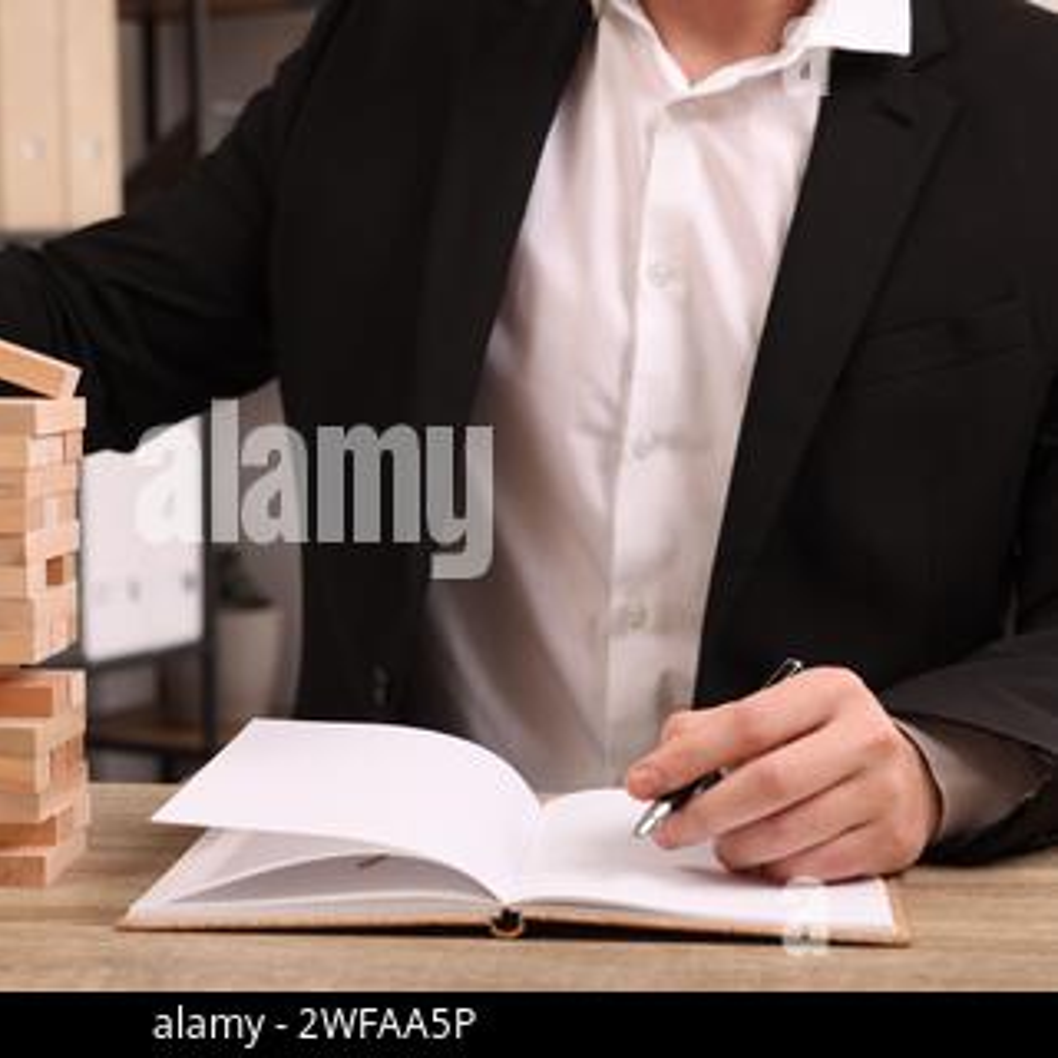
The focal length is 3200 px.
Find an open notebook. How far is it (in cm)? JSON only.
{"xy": [447, 848], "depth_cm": 119.7}
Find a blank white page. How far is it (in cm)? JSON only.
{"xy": [368, 795], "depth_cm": 125.8}
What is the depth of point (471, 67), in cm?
167.9
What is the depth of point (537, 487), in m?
1.638
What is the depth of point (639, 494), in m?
1.604
